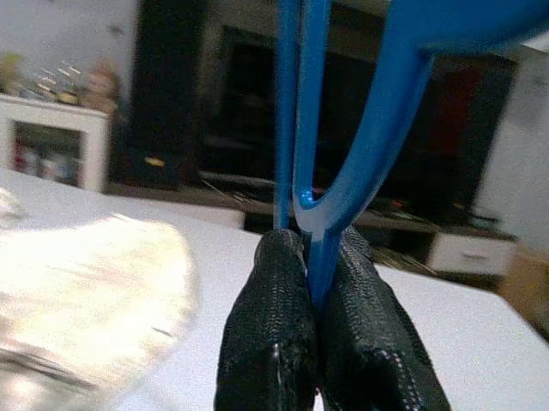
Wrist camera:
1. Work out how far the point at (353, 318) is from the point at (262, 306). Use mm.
16 millimetres
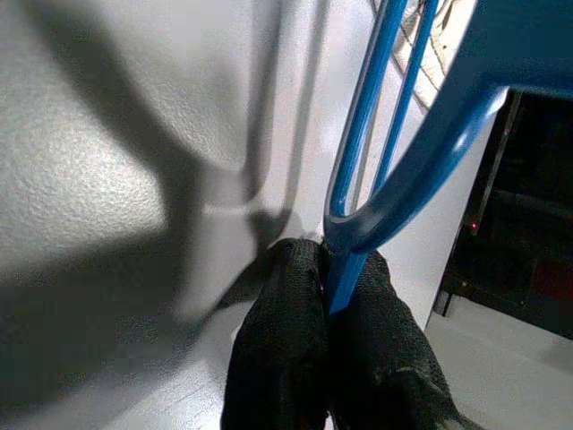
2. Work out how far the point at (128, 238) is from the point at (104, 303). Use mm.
13 millimetres
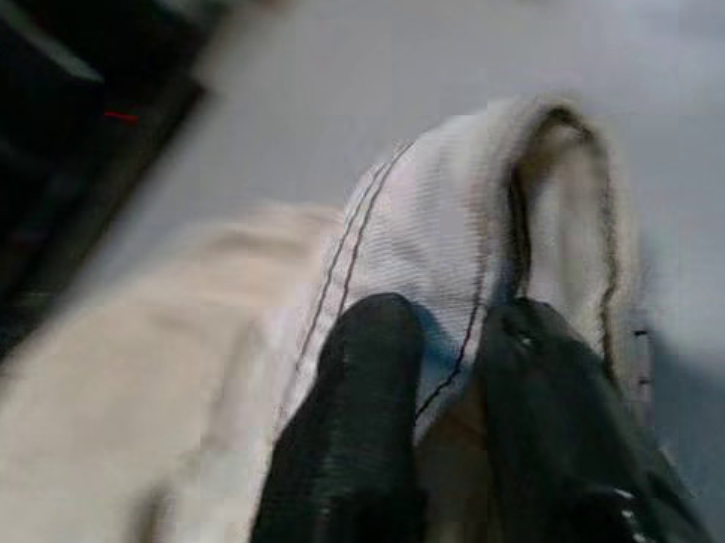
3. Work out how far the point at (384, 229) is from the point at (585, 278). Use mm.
37 millimetres
